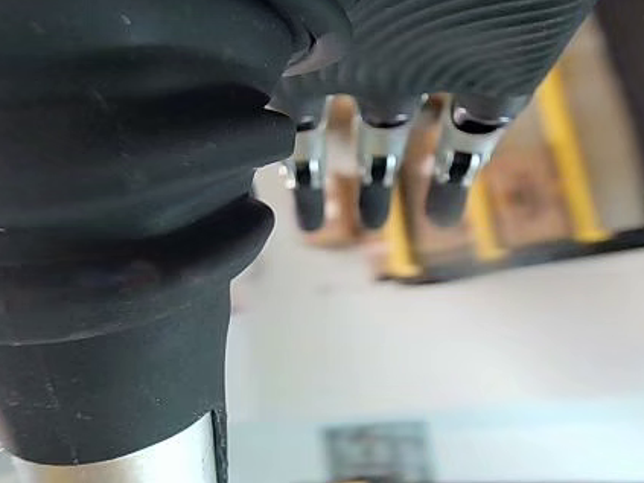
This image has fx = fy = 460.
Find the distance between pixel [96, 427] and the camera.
7.2 cm

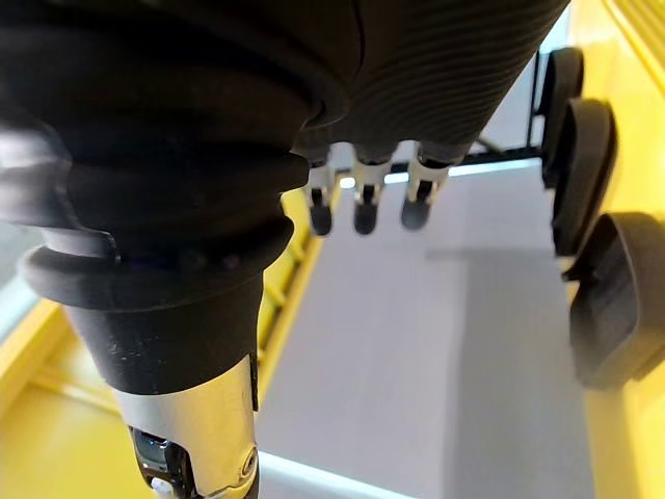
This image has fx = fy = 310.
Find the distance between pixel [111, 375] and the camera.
7.1 cm

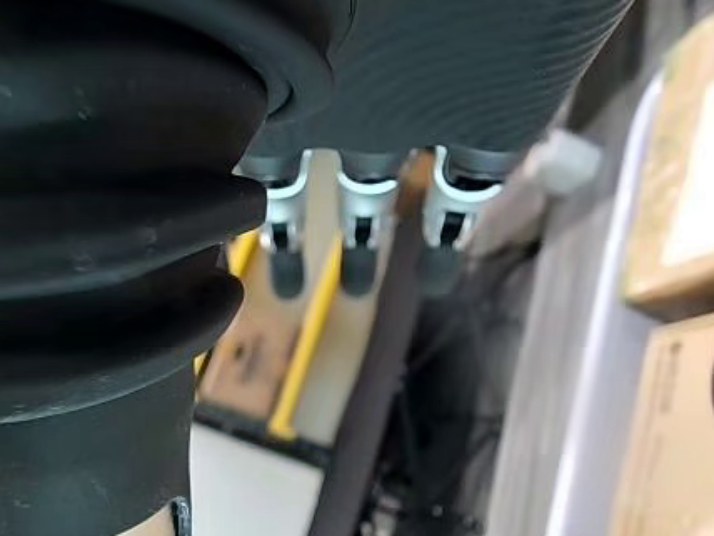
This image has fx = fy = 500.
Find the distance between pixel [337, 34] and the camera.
7.1 cm

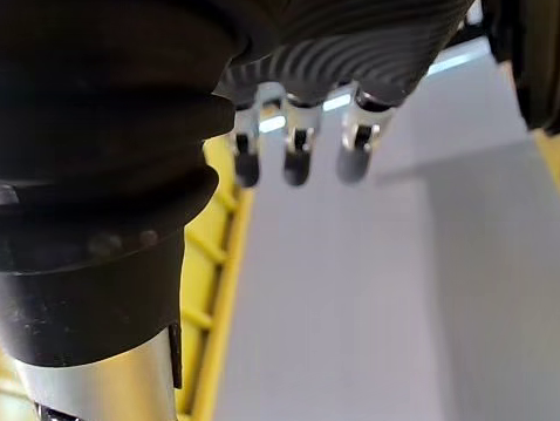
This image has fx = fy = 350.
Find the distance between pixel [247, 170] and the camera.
17.7 cm

